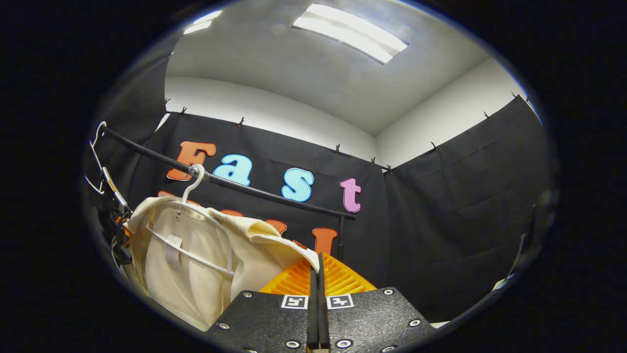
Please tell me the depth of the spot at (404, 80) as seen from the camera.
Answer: About 122 centimeters.
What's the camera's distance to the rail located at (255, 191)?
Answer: The depth is 32 centimeters.
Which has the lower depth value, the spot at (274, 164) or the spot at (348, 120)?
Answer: Looks like the spot at (274, 164).
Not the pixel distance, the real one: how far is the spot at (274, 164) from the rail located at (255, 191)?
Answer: About 69 centimeters, straight-line.
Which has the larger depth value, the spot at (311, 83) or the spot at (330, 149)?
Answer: I'd go with the spot at (311, 83).
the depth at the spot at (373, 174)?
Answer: Looks like 132 centimeters.
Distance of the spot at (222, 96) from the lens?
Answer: About 145 centimeters from the camera.
